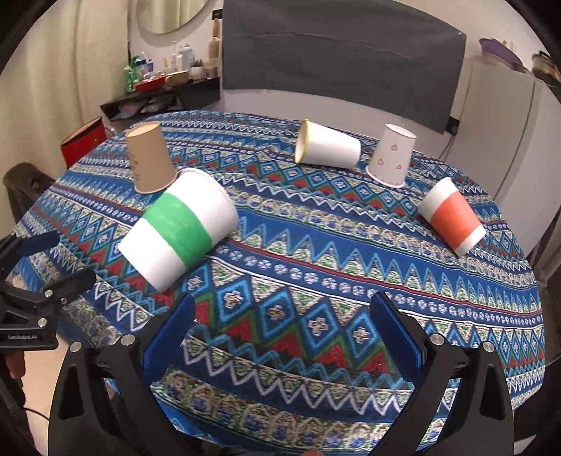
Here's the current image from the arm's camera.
Question: Now find how far the spot at (x=319, y=156) is from the spot at (x=319, y=112).
(A) 1522mm
(B) 784mm
Answer: (B)

Question: Depth estimate for the spot at (x=294, y=320), please.
(A) 160mm
(B) 110mm
Answer: (A)

Question: Taking 400mm as the threshold, is the spot at (x=319, y=112) beyond it from the camera?
(A) Yes
(B) No
Answer: (A)

Question: Of the spot at (x=164, y=194) and the spot at (x=435, y=220), is the latter farther from the camera?
(A) No
(B) Yes
Answer: (B)

Question: how far away is the spot at (x=448, y=239) from the camera in this shot
(A) 216mm
(B) 306mm
Answer: (A)

Question: Guess how far the spot at (x=319, y=156) is from the lens.
(A) 148mm
(B) 299mm
Answer: (B)

Question: Find the distance between the spot at (x=456, y=248) and the camera.
(A) 293mm
(B) 146mm
(C) 207mm
(D) 103mm
Answer: (C)

Question: Find the real distance, not the image one, between the spot at (x=164, y=194) and the spot at (x=294, y=320).
(A) 146mm
(B) 96mm
Answer: (A)

